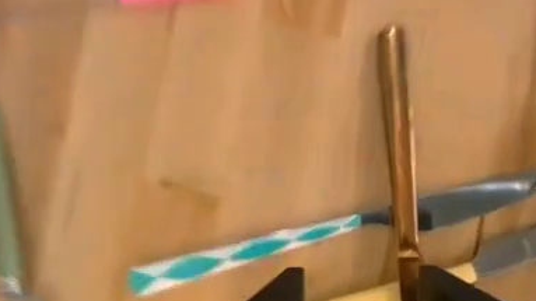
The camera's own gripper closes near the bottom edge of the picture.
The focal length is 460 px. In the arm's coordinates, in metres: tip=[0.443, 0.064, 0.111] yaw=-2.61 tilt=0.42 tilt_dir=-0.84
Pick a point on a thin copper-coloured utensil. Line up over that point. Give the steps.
Thin copper-coloured utensil: at (395, 160)
Where the gripper would land: (369, 262)
Error right in the picture ≈ 0.013 m
Error up in the picture ≈ 0.052 m
Picture right, in the arm's axes = (cos(yaw), sin(yaw)) = (cos(-2.61), sin(-2.61)) = (-0.862, -0.507)
Picture up, in the arm's axes = (-sin(yaw), cos(yaw)) = (0.507, -0.862)
Move = error right × picture right + error up × picture up = 0.013 × (-0.862, -0.507) + 0.052 × (0.507, -0.862) = (0.015, -0.051) m
New position = tip + move = (0.443, 0.064) + (0.015, -0.051) = (0.458, 0.013) m
Distance to move = √(0.015² + (-0.051)²) = 0.053 m
Lined up before moving (within 0.02 m)? 0.053 ≥ 0.02, so no
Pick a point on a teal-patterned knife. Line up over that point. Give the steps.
Teal-patterned knife: at (248, 252)
Where the gripper would land: (369, 262)
Error right in the picture ≈ -0.060 m
Error up in the picture ≈ 0.005 m
Picture right, in the arm's axes = (cos(yaw), sin(yaw)) = (cos(-2.61), sin(-2.61)) = (-0.862, -0.507)
Picture up, in the arm's axes = (-sin(yaw), cos(yaw)) = (0.507, -0.862)
Move = error right × picture right + error up × picture up = -0.060 × (-0.862, -0.507) + 0.005 × (0.507, -0.862) = (0.054, 0.026) m
New position = tip + move = (0.443, 0.064) + (0.054, 0.026) = (0.497, 0.090) m
Distance to move = √(0.054² + 0.026²) = 0.060 m
Lined up before moving (within 0.02 m)? 0.060 ≥ 0.02, so no
